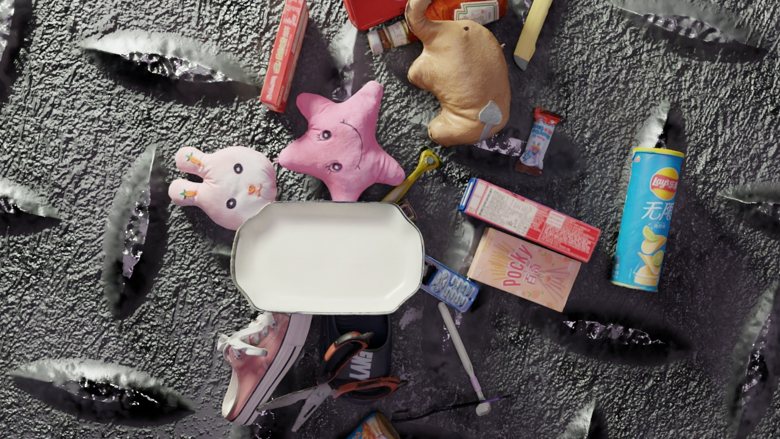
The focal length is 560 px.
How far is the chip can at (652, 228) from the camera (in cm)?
85.2
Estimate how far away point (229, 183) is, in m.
0.784
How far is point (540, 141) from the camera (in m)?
0.841
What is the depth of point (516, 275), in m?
0.852
